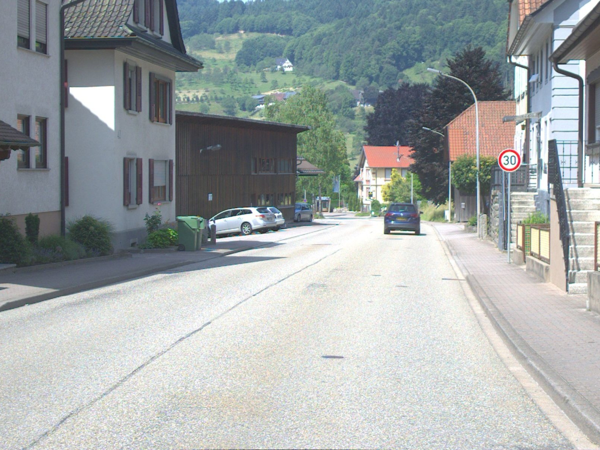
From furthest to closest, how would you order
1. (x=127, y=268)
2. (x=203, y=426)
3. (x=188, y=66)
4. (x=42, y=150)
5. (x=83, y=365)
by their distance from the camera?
(x=188, y=66)
(x=42, y=150)
(x=127, y=268)
(x=83, y=365)
(x=203, y=426)

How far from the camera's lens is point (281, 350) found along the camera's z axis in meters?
13.6

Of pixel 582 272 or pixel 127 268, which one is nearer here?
pixel 582 272

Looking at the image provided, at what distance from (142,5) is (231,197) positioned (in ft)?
131

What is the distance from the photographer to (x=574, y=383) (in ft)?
35.3

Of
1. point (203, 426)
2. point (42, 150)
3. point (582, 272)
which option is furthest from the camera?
point (42, 150)

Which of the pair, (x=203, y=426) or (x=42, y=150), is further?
(x=42, y=150)

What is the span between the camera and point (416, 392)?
10814 mm

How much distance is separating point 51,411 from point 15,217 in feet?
66.6

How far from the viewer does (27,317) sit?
57.9 ft

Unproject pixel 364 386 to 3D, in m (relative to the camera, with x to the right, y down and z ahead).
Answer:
(0.55, 1.38, 11.06)

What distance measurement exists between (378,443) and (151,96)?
1353 inches

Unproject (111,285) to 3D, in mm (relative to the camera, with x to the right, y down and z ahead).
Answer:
(-3635, 1154, 24766)

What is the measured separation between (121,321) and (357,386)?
20.9 feet

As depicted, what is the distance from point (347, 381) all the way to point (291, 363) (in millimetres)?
1263

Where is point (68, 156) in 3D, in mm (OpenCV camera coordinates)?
(-5938, -1751, 32785)

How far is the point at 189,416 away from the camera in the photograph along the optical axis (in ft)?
30.4

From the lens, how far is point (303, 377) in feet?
37.7

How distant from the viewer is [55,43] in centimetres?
3205

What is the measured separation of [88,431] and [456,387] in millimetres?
3806

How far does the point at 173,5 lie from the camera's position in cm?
4517

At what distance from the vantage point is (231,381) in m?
11.1

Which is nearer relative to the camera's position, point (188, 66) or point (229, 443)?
point (229, 443)
